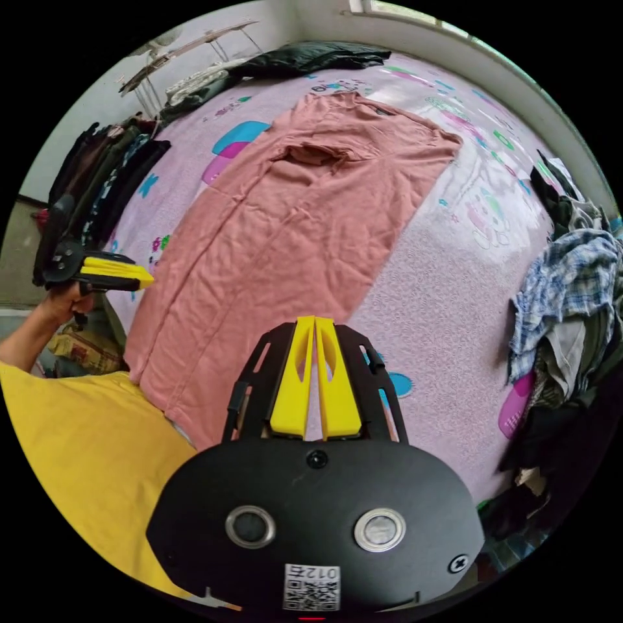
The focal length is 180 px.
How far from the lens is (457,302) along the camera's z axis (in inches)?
6.55

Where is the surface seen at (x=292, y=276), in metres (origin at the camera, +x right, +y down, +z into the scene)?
(-0.020, -0.042, 0.183)

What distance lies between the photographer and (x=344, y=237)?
179mm

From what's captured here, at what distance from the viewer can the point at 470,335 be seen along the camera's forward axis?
16.3 centimetres

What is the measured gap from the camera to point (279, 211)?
18.5 centimetres

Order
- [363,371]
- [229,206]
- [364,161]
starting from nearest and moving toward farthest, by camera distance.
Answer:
[363,371], [364,161], [229,206]

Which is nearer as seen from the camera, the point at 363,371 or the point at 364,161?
the point at 363,371

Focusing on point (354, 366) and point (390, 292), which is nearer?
point (354, 366)

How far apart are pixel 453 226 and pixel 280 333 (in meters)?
0.236

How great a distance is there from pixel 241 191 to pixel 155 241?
186 mm

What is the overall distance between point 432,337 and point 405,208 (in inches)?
5.79

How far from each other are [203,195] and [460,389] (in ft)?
1.405

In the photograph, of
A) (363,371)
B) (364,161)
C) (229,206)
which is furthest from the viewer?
(229,206)

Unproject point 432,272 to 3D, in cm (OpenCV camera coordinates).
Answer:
(13.2, -4.9, 16.9)

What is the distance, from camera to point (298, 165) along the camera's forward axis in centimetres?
18.7

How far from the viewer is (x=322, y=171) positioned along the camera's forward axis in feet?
0.589

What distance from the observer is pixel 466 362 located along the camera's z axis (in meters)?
0.163

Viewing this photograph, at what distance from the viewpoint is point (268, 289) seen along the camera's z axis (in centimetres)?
18.5

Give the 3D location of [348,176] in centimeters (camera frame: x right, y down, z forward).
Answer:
(4.4, -16.3, 17.2)

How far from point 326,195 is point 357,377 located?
0.191m

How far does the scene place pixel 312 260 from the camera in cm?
18.1

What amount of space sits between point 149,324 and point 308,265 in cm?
25.2

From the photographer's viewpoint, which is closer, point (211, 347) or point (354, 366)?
point (354, 366)
